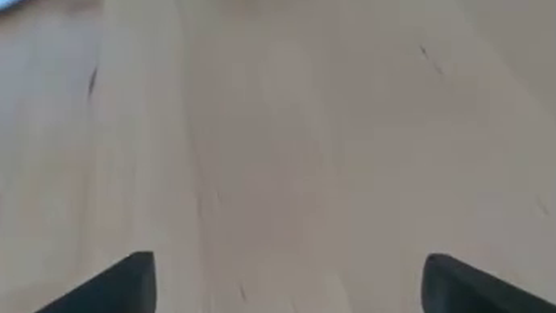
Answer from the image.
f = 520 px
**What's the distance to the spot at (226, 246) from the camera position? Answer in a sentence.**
The z-distance from the camera to the spot at (226, 246) is 18.8 cm.

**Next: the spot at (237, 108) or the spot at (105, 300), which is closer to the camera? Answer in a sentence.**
Of the spot at (237, 108) and the spot at (105, 300), the one in front from the camera's view is the spot at (105, 300).

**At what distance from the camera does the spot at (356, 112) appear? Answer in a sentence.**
The spot at (356, 112) lies at roughly 22.5 cm from the camera.

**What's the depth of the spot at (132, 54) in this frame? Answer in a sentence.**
The z-distance from the camera to the spot at (132, 54) is 29.4 cm.

